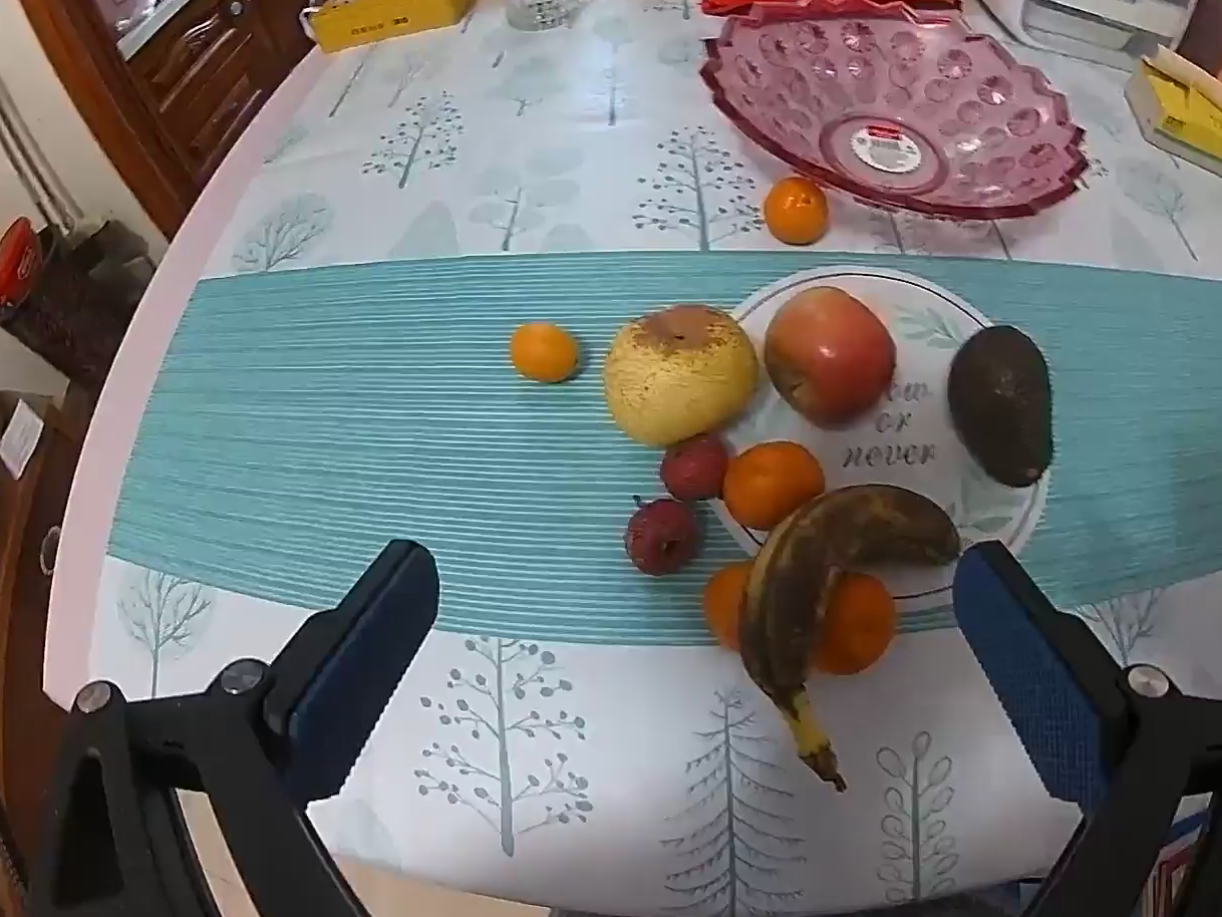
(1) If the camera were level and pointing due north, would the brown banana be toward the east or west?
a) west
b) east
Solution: b
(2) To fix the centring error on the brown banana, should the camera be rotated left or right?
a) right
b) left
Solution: a
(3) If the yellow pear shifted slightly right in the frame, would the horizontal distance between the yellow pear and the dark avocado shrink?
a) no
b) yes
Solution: b
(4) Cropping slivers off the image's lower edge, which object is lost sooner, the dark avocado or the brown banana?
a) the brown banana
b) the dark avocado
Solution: a
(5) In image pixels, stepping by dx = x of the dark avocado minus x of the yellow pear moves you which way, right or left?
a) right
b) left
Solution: a
